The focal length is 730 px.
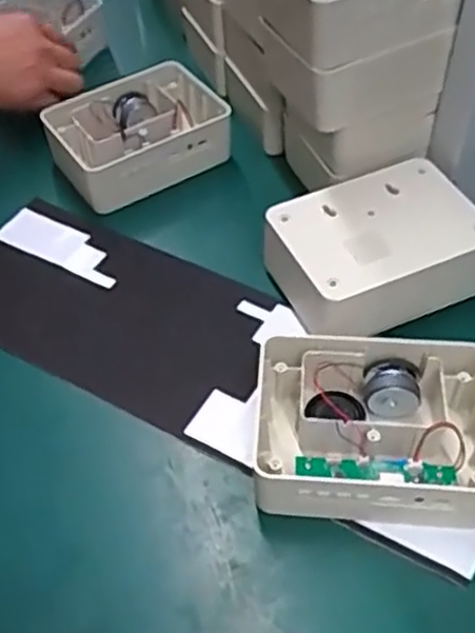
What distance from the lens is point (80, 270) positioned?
580 millimetres

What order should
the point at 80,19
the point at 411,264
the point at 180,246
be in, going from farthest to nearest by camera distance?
the point at 80,19, the point at 180,246, the point at 411,264

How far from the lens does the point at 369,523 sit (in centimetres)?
44.5

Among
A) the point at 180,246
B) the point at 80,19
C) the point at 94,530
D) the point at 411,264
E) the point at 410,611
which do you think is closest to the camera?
the point at 410,611

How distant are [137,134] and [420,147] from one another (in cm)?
23.4

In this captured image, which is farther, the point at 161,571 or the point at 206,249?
the point at 206,249

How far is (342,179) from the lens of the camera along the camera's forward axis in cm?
57.1

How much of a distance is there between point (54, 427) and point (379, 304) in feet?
0.777

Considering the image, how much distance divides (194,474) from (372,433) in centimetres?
11.5

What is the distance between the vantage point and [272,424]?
491 mm

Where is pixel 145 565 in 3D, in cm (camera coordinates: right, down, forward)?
(-5.4, 14.7, 42.9)

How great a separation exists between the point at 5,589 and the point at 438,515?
26.1 cm

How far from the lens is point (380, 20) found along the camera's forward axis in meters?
0.489

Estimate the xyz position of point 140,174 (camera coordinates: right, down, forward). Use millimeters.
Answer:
(-82, -119, 617)

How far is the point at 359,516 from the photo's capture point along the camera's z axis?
1.460ft

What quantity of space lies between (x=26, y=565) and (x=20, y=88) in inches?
17.41

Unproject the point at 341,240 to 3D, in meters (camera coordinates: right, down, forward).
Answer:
(0.074, -0.053, 0.526)

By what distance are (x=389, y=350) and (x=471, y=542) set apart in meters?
0.124

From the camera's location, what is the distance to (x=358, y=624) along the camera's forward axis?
0.400 m

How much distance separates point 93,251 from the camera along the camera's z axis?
0.593 m

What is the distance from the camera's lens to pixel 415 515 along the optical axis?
1.459 feet

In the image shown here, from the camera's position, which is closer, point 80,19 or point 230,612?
point 230,612

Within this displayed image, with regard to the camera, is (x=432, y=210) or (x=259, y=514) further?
(x=432, y=210)
